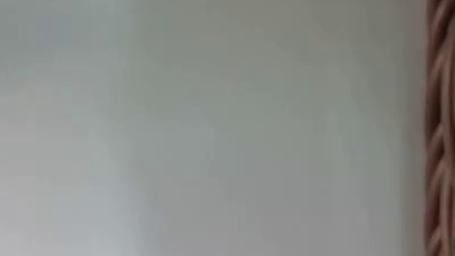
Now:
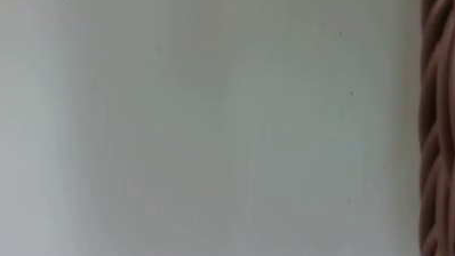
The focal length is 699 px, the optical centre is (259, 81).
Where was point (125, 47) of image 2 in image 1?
out of view
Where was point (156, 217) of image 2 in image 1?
out of view
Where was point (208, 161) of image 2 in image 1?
out of view
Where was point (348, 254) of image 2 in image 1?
out of view
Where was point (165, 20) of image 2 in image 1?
out of view
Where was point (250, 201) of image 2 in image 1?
out of view
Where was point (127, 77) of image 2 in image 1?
out of view
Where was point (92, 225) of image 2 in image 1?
out of view
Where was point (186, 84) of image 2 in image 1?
out of view
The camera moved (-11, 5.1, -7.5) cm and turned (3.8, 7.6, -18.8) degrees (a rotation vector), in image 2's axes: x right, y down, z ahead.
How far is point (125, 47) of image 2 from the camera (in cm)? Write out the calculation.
Match in image 1: out of view, so can't triangulate
Depth ≈ 20.9 cm
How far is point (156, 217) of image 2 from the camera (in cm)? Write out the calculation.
Match in image 1: out of view, so can't triangulate
Depth ≈ 22.5 cm
